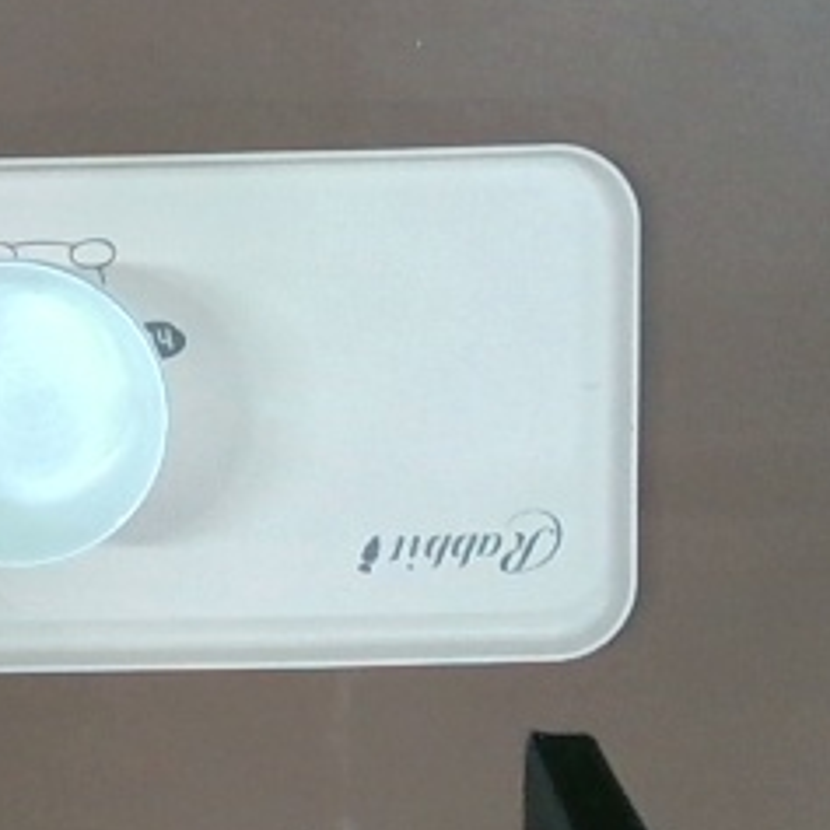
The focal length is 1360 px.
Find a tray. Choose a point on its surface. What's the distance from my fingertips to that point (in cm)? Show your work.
Where the fingertips would meet: pixel (128, 763), depth ≈ 16.4 cm
Tray: pixel (393, 330), depth ≈ 57.0 cm
Ahead = object depth - fingertip depth = 57.0 - 16.4 = 40.6 cm
Right of the fingertips ≈ 8.6 cm
Down from the fingertips ≈ -2.8 cm
Total distance = sqrt(ahead^2 + right^2 + down^2) = sqrt(40.6^2 + 8.6^2 + (-2.8)^2) = 41.6 cm
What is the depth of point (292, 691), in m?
0.590
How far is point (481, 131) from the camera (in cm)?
56.2
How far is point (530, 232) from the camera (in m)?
0.564
